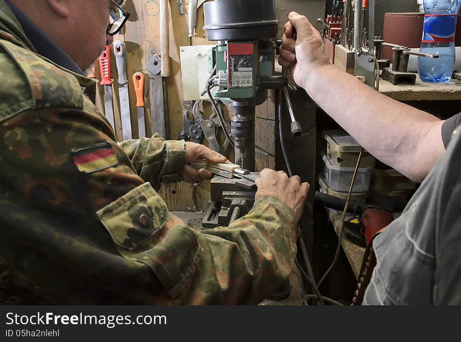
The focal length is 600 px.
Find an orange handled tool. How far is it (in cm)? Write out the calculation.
Location: (107, 85)
Edge pixels: (106, 46), (112, 128)
Apparent size = sqrt((112 - 106)^2 + (128 - 46)^2) = 82 px
Actual size ≈ 26.5 cm
Depth = focal length * actual size / apparent size = 600 * 26.5 / 82 = 193.9 cm
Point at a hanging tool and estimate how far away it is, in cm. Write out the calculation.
Location: (123, 88)
Edge pixels: (119, 40), (127, 139)
Apparent size = sqrt((127 - 119)^2 + (139 - 40)^2) = 99 px
Actual size ≈ 32.3 cm
Depth = focal length * actual size / apparent size = 600 * 32.3 / 99 = 195.8 cm
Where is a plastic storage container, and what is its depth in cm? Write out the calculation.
Location: (344, 150)
Edge pixels: (321, 135), (372, 167)
Apparent size = sqrt((372 - 321)^2 + (167 - 135)^2) = 60 px
Actual size ≈ 16.0 cm
Depth = focal length * actual size / apparent size = 600 * 16.0 / 60 = 160.0 cm
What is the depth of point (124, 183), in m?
1.015
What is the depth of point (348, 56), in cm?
136.6
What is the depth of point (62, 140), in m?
0.978
